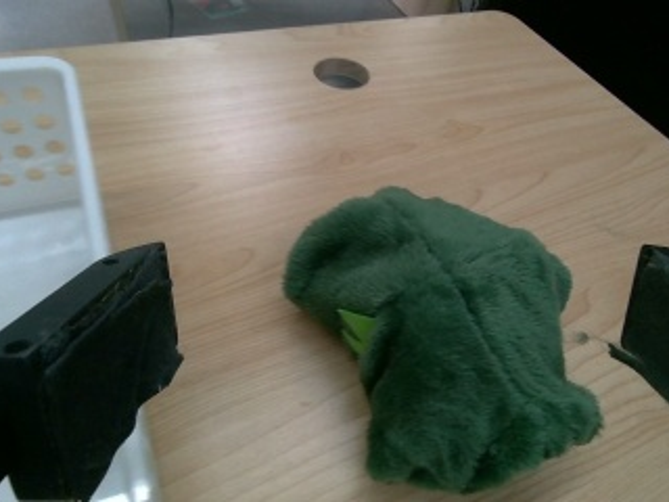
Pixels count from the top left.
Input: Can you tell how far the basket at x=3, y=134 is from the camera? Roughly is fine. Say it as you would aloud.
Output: Twenty-three centimetres.
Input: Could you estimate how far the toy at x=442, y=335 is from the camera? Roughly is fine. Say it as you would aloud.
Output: Seventeen centimetres.
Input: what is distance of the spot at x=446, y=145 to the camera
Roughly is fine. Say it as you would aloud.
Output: Thirty-five centimetres.
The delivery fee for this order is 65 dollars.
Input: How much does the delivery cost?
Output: The delivery costs 65 dollars.
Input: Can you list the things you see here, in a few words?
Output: Green fuzzy item, white basket, wooden table, black gripper fingers
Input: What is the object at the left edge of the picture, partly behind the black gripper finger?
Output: A white plastic basket
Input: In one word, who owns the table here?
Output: Unknown
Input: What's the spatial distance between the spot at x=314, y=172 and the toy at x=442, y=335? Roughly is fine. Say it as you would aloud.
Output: Eighteen centimetres.
